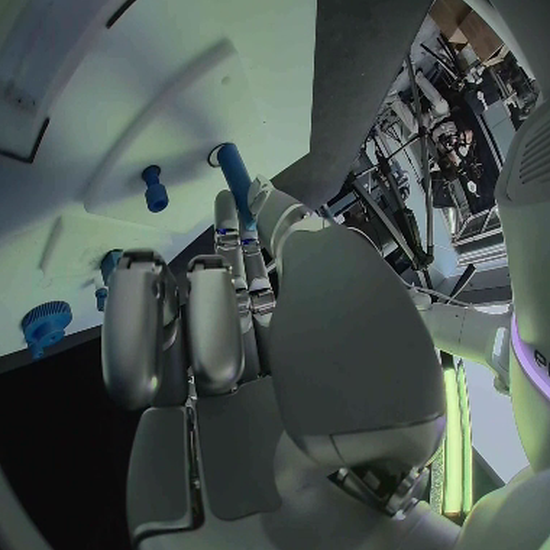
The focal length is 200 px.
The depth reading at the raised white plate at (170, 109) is eight centimetres.
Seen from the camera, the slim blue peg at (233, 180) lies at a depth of thirteen centimetres.
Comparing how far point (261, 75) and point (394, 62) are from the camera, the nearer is point (261, 75).
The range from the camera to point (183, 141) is ten centimetres.
